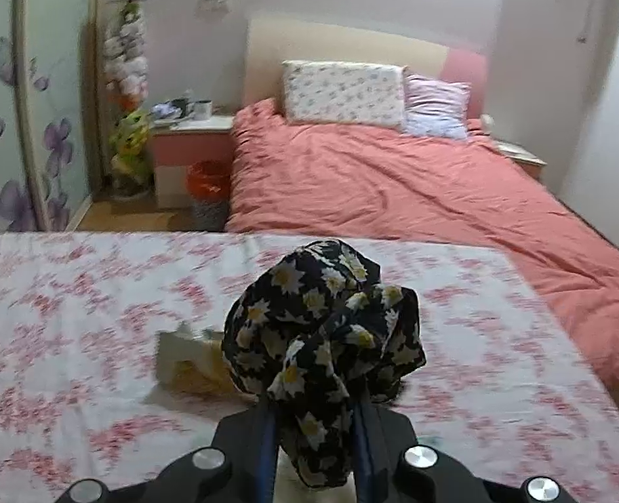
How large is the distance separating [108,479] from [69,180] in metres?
2.000

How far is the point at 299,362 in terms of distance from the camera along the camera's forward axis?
0.102 meters

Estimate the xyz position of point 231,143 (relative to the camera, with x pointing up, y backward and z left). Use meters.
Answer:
(0.547, -1.970, 0.394)

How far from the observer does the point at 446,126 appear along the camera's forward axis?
216.1cm

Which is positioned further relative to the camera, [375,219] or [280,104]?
[280,104]

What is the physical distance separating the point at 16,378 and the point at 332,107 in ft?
6.516

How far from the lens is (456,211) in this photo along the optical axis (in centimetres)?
133.8

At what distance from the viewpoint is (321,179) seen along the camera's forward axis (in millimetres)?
1379

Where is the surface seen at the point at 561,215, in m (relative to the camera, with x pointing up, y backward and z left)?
(0.175, -1.474, -1.067)

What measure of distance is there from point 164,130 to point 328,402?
6.794 ft

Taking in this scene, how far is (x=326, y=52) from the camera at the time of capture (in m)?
2.062

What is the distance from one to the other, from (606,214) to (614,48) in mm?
1356

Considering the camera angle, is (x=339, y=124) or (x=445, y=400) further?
(x=339, y=124)

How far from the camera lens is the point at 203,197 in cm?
183.8

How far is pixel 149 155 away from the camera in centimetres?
210.6

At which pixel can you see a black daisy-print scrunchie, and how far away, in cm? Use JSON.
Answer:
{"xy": [324, 340], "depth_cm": 10.6}

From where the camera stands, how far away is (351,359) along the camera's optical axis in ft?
0.358

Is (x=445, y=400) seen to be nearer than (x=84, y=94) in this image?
Yes
